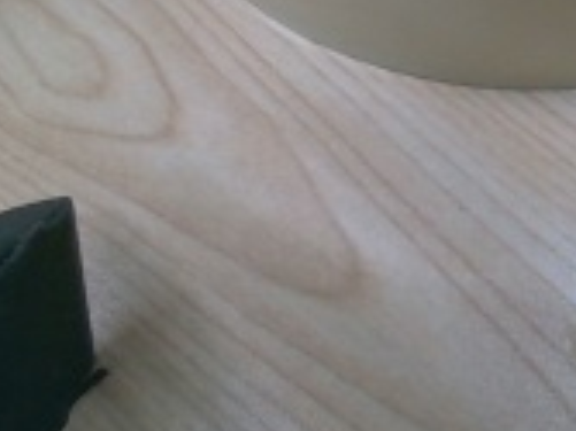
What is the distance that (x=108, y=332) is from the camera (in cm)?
10.2

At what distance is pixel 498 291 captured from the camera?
0.320 ft

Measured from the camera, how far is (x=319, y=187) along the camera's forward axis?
107 mm

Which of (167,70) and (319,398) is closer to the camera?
(319,398)

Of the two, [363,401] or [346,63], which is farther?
[346,63]

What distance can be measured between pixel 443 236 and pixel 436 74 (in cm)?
2.5

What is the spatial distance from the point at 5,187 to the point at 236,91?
0.117ft

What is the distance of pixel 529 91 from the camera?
109 millimetres

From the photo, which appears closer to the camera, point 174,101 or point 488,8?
point 488,8

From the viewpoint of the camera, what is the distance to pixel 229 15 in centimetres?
12.1

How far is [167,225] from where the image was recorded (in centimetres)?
10.7

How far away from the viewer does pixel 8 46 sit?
12.3cm

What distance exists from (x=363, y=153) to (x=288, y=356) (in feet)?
0.101

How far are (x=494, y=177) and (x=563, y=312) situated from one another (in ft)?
0.069

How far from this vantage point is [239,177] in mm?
109

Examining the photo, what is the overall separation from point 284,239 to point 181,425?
27mm

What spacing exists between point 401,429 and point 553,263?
30mm

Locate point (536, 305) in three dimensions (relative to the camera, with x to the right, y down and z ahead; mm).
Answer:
(33, 12, 96)

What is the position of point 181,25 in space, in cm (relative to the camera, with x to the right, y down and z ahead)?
(-1.7, -3.0, 12.1)

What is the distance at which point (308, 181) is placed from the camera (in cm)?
10.7

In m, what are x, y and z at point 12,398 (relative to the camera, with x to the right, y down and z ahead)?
(-0.024, 0.016, 0.070)
